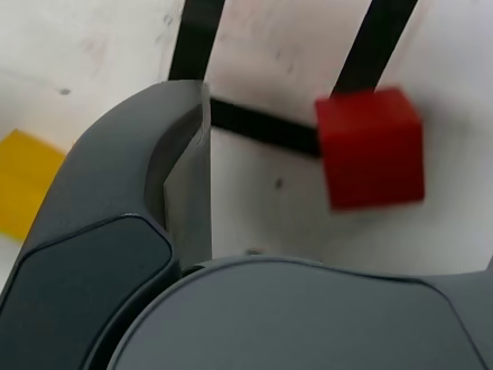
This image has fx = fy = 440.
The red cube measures 3.8 centimeters across.
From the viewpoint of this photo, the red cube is 17.2 centimeters away.
